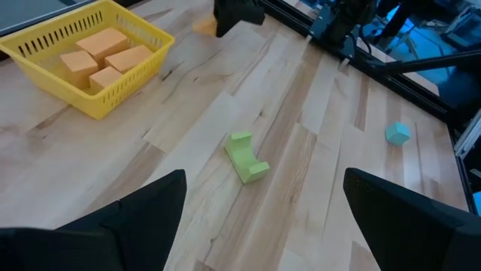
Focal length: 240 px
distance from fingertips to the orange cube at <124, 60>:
29 cm
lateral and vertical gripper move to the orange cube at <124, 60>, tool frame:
17 cm left / 4 cm up
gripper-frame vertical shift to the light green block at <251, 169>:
8 cm down
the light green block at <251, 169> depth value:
30 cm
